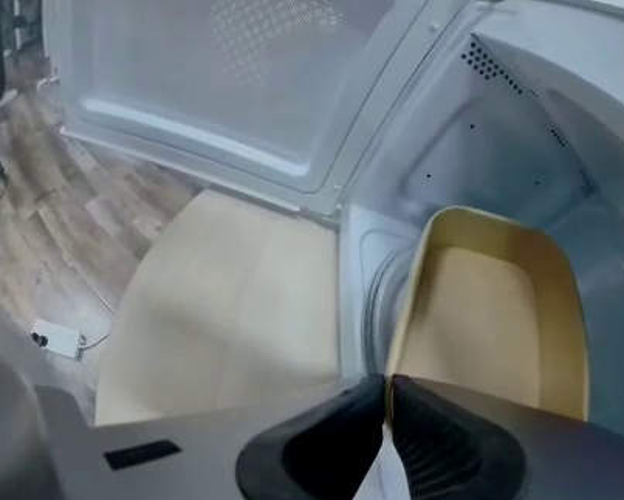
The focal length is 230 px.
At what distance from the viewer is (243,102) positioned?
187 mm

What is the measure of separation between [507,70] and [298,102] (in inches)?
6.29

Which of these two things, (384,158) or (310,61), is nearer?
(310,61)

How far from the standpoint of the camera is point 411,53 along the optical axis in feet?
0.40

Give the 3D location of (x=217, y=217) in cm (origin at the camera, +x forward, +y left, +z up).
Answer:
(23.9, 9.4, 3.2)

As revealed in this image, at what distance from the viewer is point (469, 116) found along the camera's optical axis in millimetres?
142

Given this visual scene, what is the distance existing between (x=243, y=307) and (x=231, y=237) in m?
0.07

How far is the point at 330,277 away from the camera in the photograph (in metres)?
0.23

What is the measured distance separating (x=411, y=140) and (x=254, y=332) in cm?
20.0

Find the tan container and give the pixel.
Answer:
[500, 311]

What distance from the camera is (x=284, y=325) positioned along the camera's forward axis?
0.20m

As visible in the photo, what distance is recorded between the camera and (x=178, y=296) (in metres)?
0.19

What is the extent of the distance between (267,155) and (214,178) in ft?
0.21

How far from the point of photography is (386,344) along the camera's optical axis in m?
0.15

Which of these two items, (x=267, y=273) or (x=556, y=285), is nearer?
(x=556, y=285)

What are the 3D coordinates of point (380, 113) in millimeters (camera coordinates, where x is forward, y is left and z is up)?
(162, -47, 107)

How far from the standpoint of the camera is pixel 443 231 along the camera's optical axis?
0.511 ft
